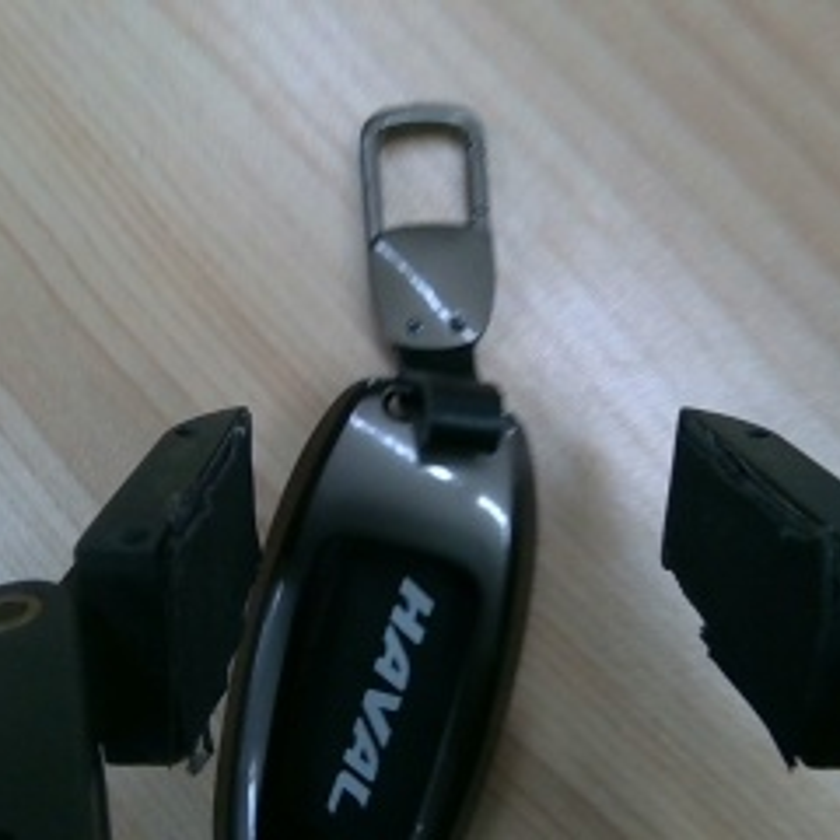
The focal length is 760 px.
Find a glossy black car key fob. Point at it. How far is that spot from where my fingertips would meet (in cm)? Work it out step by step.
Where the fingertips would meet: pixel (457, 463), depth: about 11.2 cm
Glossy black car key fob: pixel (376, 663), depth: about 11.0 cm
Ahead = object depth - fingertip depth = 11.0 - 11.2 = -0.2 cm
Right of the fingertips: about -1.2 cm
Down from the fingertips: about 2.9 cm
Straight-line distance = sqrt(ahead^2 + right^2 + down^2) = sqrt((-0.2)^2 + (-1.2)^2 + 2.9^2) = 3.1 cm
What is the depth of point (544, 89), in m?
0.134
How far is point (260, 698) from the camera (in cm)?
11.1
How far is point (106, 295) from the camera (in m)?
0.134
